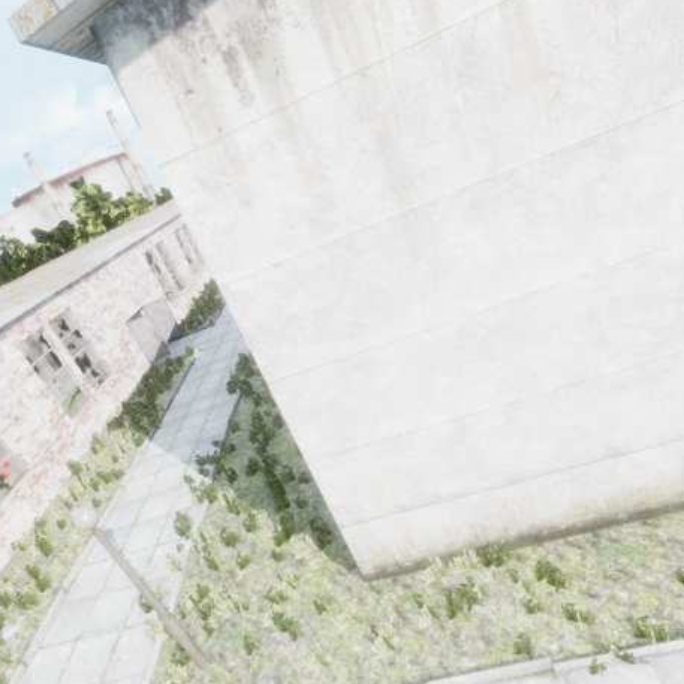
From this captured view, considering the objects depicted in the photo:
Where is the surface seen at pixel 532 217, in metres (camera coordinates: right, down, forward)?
(1.95, -1.27, 5.34)

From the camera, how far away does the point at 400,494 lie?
6.82 meters

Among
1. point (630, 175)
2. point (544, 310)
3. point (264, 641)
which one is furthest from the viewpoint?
point (264, 641)

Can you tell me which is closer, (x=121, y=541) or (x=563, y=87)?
(x=563, y=87)

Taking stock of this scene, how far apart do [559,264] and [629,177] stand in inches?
39.2

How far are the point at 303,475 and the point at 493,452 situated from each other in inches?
191

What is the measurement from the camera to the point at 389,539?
7.18m

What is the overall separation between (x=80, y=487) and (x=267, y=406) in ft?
20.3

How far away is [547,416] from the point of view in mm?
6354

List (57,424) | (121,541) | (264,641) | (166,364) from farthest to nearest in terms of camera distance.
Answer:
(166,364)
(57,424)
(121,541)
(264,641)

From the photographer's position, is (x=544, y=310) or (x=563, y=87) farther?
(x=544, y=310)

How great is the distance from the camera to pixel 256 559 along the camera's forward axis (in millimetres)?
8792

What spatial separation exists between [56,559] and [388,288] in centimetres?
1054

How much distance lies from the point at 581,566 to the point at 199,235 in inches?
262

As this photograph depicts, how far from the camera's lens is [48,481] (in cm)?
1376

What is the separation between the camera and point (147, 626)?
8.15 m

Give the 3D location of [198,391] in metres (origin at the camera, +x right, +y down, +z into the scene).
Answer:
(-5.35, 1.85, 17.15)

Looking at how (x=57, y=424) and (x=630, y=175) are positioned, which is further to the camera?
(x=57, y=424)

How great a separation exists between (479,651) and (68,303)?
1791cm

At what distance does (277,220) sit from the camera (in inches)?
206

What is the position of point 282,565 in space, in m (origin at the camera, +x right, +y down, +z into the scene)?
(-1.12, 4.12, 8.46)

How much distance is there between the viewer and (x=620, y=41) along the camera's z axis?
475 centimetres

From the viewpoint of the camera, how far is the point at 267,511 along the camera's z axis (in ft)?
32.6
